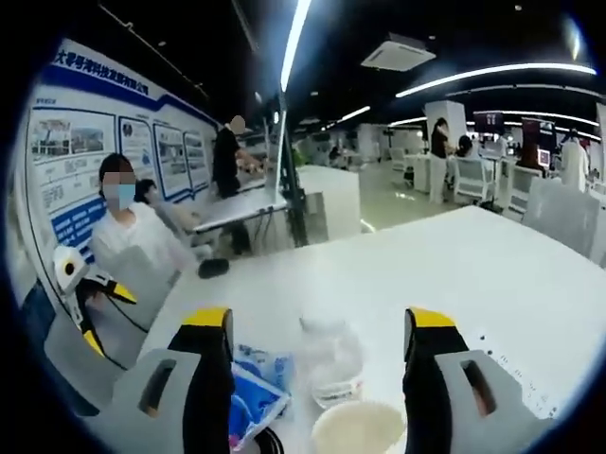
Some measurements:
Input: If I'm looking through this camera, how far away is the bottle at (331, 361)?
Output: 4.8 in
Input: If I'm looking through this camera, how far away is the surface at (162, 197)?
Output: 84.6 in
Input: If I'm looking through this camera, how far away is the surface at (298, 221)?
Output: 28.4 in
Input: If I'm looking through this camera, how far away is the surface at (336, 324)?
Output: 12.1 in
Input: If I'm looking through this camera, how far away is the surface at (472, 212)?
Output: 26.5 in
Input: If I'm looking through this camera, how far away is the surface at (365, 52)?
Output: 87.6 in
